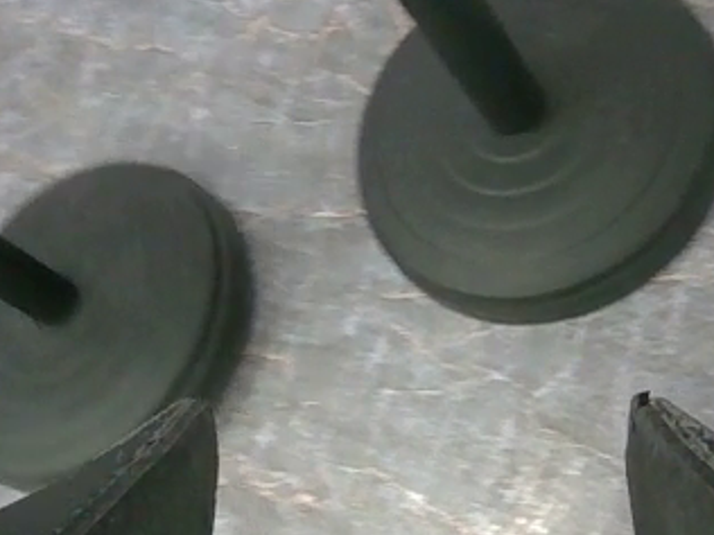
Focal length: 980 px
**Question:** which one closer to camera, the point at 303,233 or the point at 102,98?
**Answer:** The point at 303,233

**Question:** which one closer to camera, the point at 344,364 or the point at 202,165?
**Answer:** The point at 344,364

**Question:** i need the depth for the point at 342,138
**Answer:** 318mm

